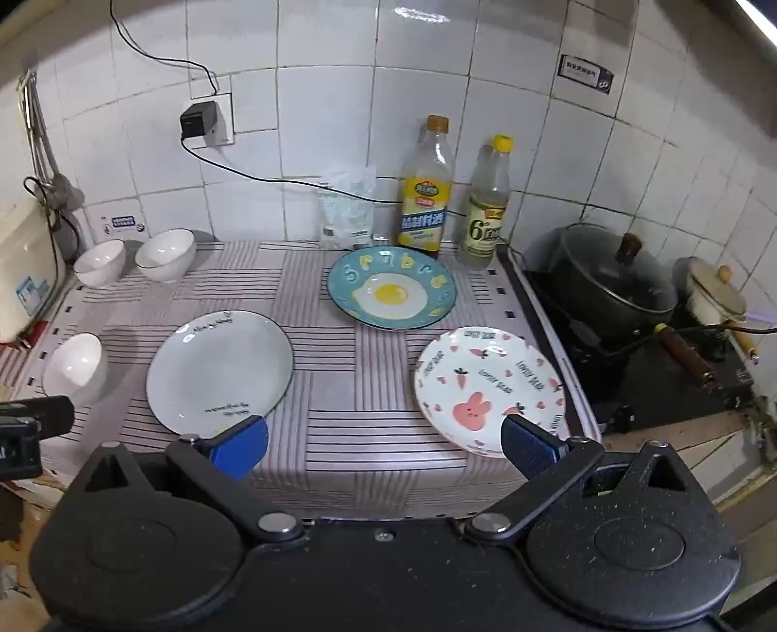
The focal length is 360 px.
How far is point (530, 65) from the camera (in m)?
0.44
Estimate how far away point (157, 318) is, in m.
0.50
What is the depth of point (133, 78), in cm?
37.9
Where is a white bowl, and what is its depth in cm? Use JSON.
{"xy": [152, 257], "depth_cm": 55.4}
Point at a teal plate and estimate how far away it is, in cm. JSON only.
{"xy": [384, 286], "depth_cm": 57.1}
